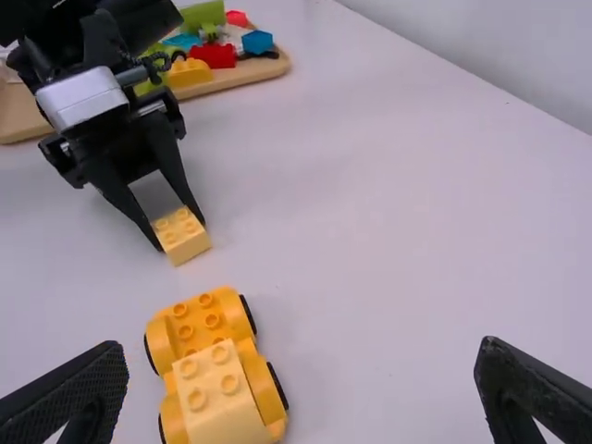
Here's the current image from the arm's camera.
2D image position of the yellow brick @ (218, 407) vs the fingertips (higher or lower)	lower
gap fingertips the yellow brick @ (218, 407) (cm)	9.2
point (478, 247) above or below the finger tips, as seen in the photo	above
